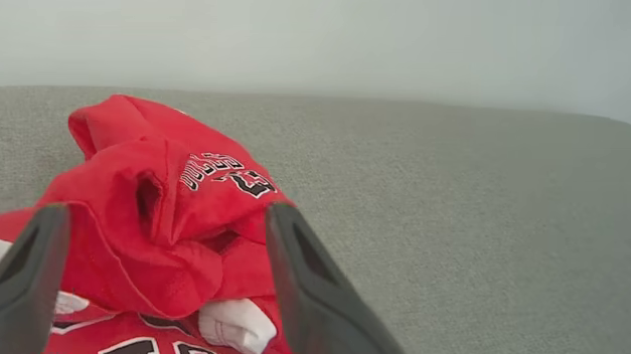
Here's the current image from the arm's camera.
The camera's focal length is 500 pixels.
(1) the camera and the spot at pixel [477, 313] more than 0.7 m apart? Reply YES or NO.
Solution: NO
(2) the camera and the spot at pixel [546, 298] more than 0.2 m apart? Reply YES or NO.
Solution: YES
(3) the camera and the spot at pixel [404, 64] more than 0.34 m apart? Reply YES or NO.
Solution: YES
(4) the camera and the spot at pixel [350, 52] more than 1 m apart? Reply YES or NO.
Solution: NO
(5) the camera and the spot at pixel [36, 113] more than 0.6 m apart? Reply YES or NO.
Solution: NO
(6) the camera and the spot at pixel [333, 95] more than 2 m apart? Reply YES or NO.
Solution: NO
